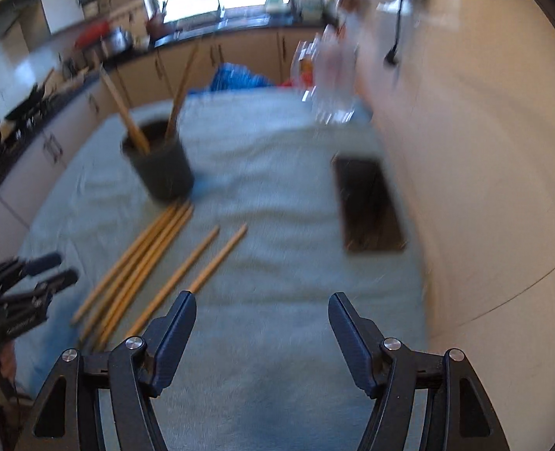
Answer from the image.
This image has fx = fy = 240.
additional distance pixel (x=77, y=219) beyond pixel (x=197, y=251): 4.4 cm
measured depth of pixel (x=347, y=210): 28.2 cm
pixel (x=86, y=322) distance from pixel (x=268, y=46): 143.8 cm
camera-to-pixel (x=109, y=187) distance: 34.3 cm
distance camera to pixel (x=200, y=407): 16.6 cm
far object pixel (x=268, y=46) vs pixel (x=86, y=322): pixel (x=268, y=46)
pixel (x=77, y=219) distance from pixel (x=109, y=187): 8.3 cm
